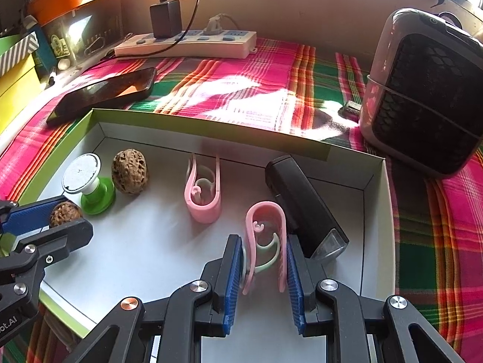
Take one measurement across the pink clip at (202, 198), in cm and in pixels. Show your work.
Physical size ≈ 3.7 cm
Edges: (201, 165), (203, 223)
Apparent size = √((203 − 201)² + (223 − 165)²) = 58 px
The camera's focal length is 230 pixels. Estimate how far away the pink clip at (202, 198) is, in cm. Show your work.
Distance from the camera = focal length × physical size ÷ apparent size = 230 × 3.7 ÷ 58 = 14.7 cm
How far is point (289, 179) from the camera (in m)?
0.131
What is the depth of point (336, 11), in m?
0.321
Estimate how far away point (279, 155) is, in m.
0.154
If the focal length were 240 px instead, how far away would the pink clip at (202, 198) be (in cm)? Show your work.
Distance from the camera = focal length × physical size ÷ apparent size = 240 × 3.7 ÷ 58 = 15.3 cm
